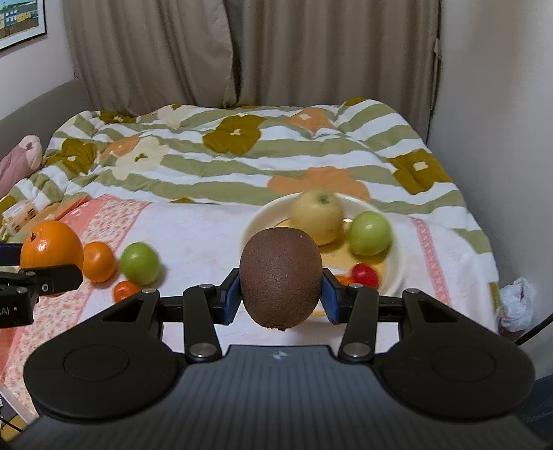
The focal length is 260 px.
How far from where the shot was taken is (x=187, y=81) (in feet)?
3.848

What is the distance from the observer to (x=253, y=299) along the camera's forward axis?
120 millimetres

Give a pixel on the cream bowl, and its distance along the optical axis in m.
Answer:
[397, 237], 0.297 m

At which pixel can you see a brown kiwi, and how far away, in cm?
(281, 276), 11.8 cm

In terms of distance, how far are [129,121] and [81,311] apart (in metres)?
1.436

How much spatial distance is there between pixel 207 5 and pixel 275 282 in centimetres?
123.0

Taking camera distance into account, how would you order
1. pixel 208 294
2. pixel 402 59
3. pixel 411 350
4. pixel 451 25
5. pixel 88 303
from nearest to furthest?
pixel 411 350, pixel 208 294, pixel 88 303, pixel 451 25, pixel 402 59

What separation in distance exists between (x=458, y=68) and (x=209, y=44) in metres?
1.119

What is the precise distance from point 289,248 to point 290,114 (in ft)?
3.761

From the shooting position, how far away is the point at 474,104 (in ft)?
2.384

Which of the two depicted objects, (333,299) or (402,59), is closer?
(333,299)

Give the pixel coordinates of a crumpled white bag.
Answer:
(517, 303)

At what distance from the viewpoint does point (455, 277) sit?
10.92 inches

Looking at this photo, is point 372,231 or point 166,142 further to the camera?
point 166,142

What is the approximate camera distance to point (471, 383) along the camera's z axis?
1.45 inches

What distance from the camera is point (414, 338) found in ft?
0.190

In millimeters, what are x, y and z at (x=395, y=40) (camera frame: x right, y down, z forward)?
(580, -889, 941)

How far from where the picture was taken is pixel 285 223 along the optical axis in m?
0.359

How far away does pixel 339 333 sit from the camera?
24.8 centimetres

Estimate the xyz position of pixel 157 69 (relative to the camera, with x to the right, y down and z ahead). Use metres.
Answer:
(-0.649, -0.835, 1.127)
